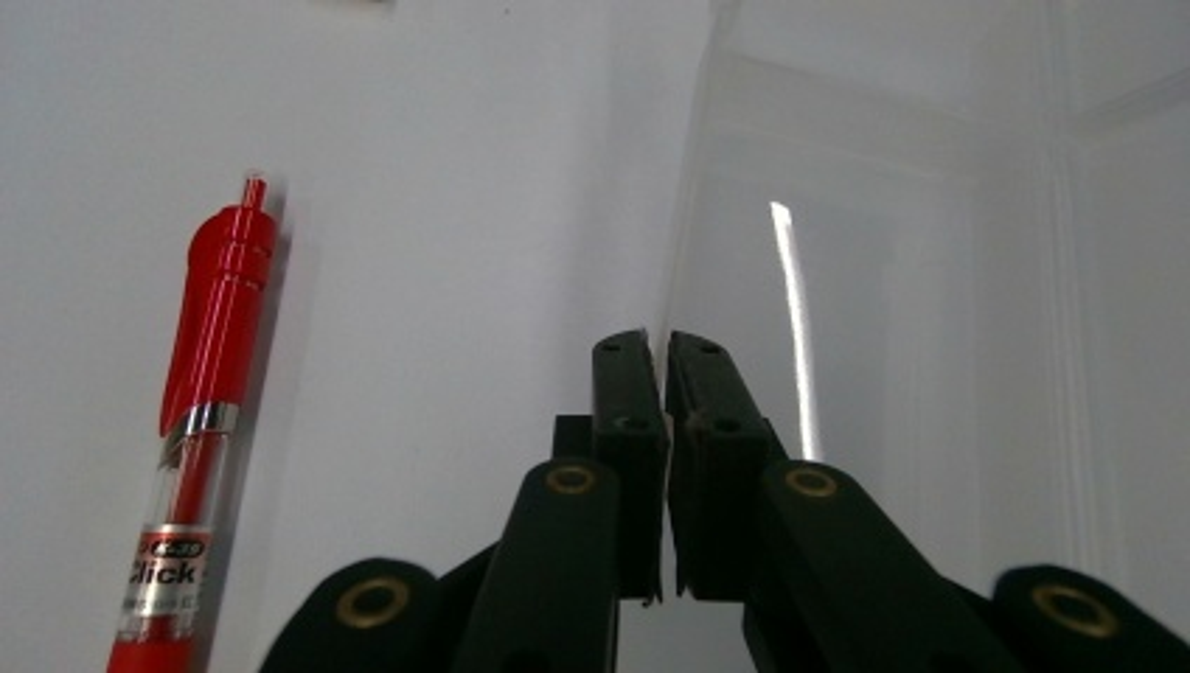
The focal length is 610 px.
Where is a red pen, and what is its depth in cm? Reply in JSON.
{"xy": [228, 259], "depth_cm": 12.9}
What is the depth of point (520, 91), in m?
0.16
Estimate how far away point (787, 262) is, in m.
0.11
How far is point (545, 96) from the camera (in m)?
0.16
